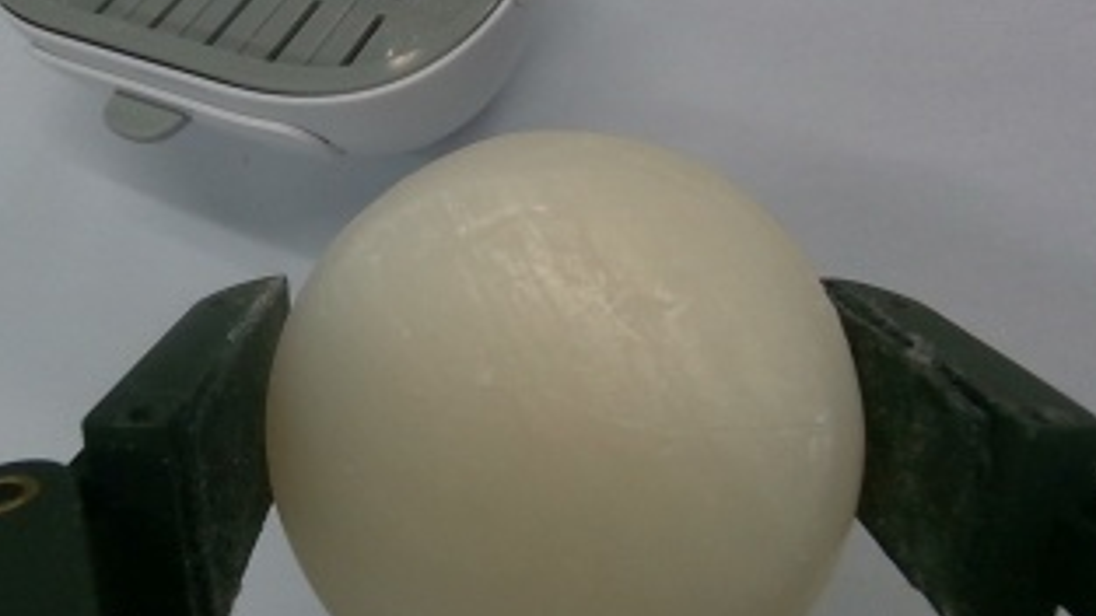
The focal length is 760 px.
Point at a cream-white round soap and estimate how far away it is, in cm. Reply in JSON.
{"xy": [565, 400], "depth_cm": 7.5}
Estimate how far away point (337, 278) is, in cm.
8.3
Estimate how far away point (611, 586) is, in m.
0.074
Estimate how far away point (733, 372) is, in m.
0.075
